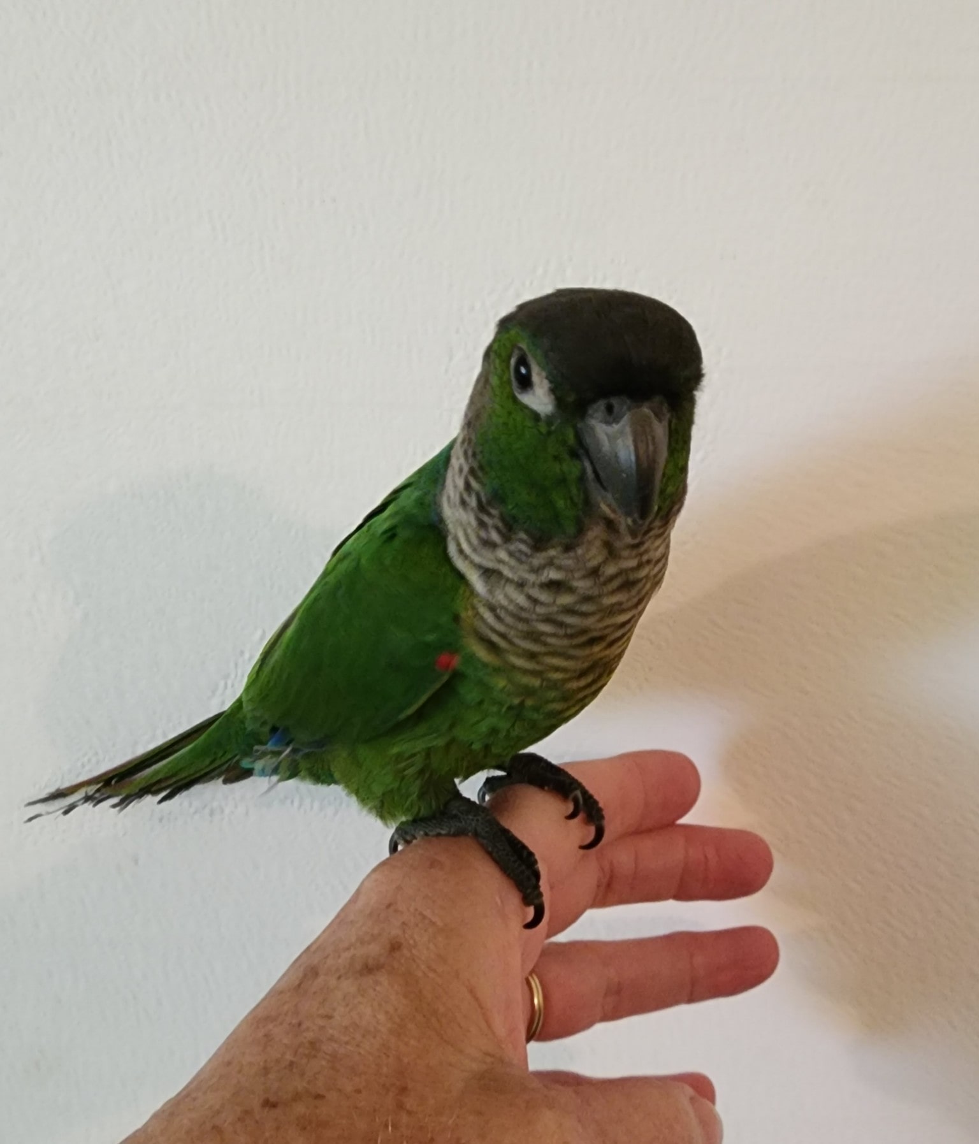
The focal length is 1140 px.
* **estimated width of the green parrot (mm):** 70
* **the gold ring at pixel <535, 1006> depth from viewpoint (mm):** 321
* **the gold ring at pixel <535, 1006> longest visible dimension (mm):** 20
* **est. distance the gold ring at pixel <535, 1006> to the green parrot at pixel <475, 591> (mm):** 129
